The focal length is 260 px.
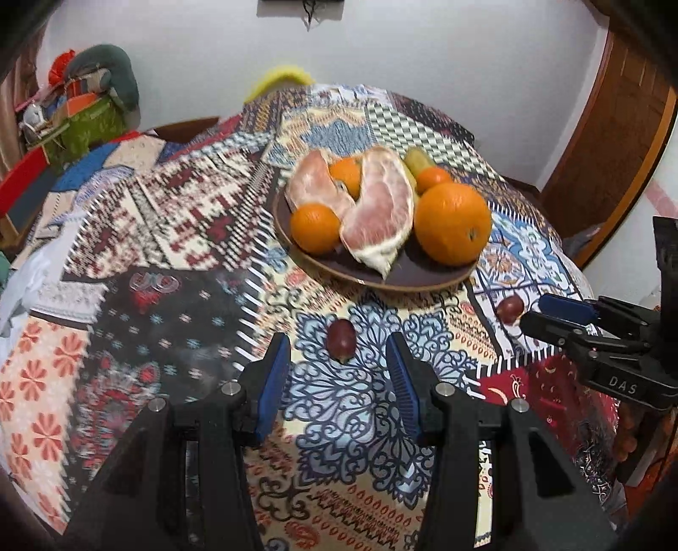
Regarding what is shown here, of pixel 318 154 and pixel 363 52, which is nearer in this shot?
pixel 318 154

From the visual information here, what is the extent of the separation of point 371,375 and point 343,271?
2.77 inches

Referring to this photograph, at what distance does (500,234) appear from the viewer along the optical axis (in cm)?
25.5

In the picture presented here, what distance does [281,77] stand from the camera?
102.3 centimetres

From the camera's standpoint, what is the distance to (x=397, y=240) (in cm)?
18.6

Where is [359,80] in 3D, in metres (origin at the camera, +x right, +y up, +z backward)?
(0.103, 1.019, -1.102)

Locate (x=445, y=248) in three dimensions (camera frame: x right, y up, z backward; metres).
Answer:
(0.078, 0.018, -0.181)

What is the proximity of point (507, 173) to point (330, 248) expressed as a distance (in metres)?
2.151

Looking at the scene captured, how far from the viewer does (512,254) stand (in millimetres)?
235

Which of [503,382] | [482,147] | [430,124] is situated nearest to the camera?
[503,382]

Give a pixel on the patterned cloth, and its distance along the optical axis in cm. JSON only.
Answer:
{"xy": [170, 221], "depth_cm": 19.1}

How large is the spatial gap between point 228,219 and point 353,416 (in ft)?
0.574

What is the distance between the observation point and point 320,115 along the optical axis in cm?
43.1

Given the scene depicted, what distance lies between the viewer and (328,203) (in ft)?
0.656

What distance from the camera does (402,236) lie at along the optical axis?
0.618ft

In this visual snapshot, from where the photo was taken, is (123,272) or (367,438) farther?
(123,272)

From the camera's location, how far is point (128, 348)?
0.392 ft

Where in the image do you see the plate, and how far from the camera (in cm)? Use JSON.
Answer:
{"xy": [424, 284], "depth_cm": 17.8}

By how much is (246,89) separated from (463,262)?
1.411m
